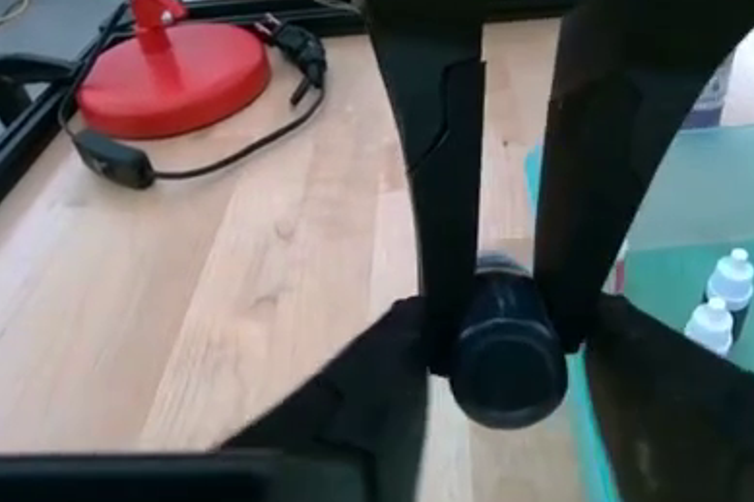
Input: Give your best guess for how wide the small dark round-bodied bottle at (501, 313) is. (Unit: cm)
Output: About 1.7 cm.
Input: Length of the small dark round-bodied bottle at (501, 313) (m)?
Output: Approximately 0.029 m.
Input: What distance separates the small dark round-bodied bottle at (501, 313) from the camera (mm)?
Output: That's 99 mm.
